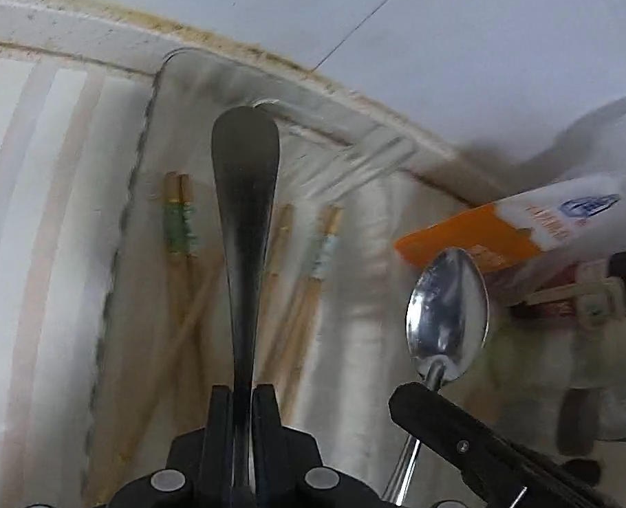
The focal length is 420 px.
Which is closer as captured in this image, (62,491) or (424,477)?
(62,491)

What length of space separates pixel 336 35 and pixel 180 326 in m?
0.20

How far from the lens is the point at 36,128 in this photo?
0.21 m

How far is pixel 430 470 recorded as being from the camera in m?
0.33

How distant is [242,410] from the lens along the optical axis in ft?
0.37

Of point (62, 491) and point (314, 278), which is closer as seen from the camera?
point (62, 491)

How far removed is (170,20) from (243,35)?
0.05 meters

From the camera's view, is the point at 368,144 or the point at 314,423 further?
the point at 368,144

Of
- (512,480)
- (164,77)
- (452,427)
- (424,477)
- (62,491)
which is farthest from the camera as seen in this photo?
(424,477)

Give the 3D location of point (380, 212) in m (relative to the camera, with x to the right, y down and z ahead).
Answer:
(0.056, -0.034, 0.346)

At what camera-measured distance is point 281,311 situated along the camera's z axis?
10.85 inches

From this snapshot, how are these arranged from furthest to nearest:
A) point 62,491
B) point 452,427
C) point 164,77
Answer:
point 164,77, point 62,491, point 452,427

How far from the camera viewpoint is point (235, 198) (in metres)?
0.13

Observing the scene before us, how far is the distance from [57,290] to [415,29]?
0.862 feet

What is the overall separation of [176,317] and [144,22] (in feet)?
0.62

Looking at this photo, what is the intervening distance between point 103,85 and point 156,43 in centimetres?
4.7

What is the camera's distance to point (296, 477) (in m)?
0.08

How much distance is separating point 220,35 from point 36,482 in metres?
0.30

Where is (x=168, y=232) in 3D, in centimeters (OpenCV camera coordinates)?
(-8.7, -1.4, 24.6)

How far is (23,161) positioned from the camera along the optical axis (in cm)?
20.7

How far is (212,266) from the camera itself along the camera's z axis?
257 mm

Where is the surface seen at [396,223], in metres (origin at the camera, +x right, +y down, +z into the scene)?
(0.071, -0.026, 0.354)

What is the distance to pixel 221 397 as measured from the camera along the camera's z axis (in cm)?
10.6
